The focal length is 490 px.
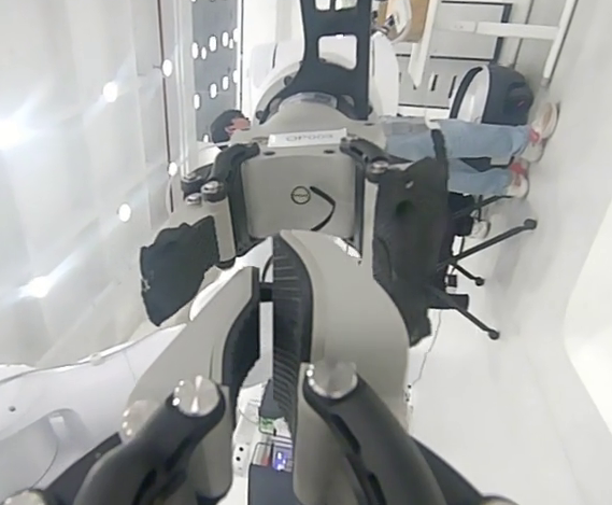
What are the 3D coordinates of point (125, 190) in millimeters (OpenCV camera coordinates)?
(-2317, -786, 5911)

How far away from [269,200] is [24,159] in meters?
5.118

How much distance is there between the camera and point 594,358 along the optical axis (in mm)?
448

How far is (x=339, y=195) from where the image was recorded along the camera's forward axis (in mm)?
208

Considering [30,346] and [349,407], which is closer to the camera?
[349,407]

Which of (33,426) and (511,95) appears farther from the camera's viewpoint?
(511,95)

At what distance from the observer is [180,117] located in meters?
6.775

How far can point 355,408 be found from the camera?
3.21 inches

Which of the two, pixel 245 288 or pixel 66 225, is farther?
pixel 66 225

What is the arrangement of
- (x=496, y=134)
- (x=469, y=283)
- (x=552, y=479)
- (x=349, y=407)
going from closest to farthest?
(x=349, y=407) → (x=552, y=479) → (x=496, y=134) → (x=469, y=283)

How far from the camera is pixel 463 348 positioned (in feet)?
10.516

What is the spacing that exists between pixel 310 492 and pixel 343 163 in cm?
14.1

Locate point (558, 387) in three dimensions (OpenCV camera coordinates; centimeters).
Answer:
(99.2, 53.8, 198.7)

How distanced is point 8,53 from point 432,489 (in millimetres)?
5299

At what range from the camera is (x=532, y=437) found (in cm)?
213.6

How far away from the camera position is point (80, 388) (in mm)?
455

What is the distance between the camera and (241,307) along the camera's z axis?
0.108 metres

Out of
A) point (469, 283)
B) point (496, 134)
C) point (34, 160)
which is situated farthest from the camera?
point (34, 160)

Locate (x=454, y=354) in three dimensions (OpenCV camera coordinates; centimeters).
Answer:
(99.3, 70.3, 335.1)

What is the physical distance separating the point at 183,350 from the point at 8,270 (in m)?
5.162

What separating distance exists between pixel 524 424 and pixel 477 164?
4.310 ft

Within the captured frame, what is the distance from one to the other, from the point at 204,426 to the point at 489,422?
2.845m

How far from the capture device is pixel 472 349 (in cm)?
301.3
